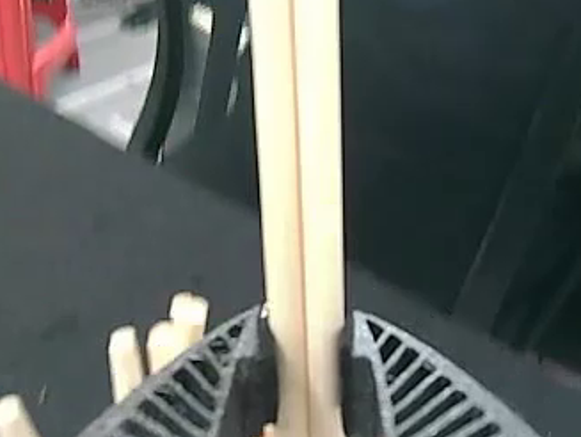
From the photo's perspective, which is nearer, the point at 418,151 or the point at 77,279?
the point at 77,279

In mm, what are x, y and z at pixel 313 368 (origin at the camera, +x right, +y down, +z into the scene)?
(4, 25, 133)

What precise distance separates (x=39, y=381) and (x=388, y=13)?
1.185 feet

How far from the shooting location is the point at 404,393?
10.8 cm

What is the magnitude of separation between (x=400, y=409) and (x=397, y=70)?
523 mm

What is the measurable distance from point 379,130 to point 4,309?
35.4cm

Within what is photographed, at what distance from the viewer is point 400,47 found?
591mm

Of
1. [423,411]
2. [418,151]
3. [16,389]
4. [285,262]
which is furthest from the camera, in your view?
[418,151]

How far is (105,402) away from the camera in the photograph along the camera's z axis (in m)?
0.34

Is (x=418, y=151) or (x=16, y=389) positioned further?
(x=418, y=151)

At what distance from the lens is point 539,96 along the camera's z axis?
56.0 cm

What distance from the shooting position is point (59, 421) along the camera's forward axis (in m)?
0.34

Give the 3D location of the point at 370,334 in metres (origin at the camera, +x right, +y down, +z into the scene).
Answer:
(0.012, 0.018, 0.125)

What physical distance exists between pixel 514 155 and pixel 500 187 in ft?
0.11

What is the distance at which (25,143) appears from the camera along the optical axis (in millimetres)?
459

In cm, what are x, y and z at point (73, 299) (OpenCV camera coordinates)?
(-9.9, 3.7, 38.3)

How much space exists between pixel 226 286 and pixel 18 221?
109mm

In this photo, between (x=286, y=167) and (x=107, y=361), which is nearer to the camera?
(x=286, y=167)

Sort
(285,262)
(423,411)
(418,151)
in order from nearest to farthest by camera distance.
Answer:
(423,411), (285,262), (418,151)

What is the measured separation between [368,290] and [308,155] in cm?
29.2

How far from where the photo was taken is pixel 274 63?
117 mm

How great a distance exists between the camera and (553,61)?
0.54 m

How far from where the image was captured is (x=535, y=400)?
1.205 feet
